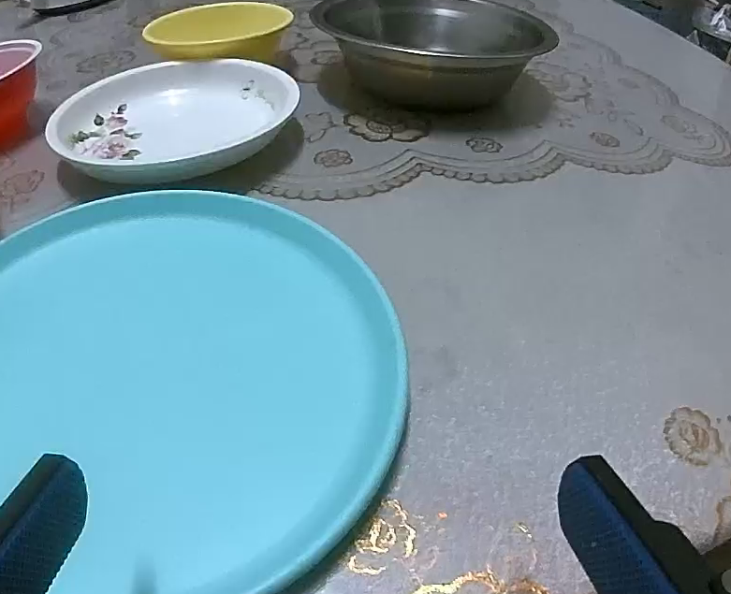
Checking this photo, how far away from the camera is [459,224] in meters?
0.278

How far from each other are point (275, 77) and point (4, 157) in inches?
7.51

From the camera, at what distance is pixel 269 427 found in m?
0.184

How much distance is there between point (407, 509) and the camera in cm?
17.0

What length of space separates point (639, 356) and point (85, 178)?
30.3 centimetres

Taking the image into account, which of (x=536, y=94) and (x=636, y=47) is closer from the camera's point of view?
(x=536, y=94)

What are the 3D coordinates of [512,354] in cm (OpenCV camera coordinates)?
(5.7, 2.2, 21.8)

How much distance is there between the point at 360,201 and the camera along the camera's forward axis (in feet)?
0.946

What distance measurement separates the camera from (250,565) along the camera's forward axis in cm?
14.7

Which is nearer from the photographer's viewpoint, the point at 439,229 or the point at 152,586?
the point at 152,586

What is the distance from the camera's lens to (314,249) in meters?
0.244

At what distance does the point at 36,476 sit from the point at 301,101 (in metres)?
0.332

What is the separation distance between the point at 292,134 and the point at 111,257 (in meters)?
0.148

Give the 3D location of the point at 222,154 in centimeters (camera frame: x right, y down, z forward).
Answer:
(-7.1, -7.1, 27.5)

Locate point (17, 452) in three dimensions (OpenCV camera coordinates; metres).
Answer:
(-0.119, 0.055, 0.168)

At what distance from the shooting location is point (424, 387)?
20.5 centimetres

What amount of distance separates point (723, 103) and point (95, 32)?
0.647 metres

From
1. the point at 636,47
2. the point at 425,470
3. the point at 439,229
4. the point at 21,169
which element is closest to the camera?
the point at 425,470

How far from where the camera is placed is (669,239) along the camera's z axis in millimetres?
280

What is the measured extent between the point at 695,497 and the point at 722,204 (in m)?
0.219

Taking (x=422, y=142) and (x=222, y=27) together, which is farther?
(x=222, y=27)

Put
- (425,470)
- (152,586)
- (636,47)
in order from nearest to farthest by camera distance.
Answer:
(152,586) < (425,470) < (636,47)

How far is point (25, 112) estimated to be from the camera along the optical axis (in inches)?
13.62
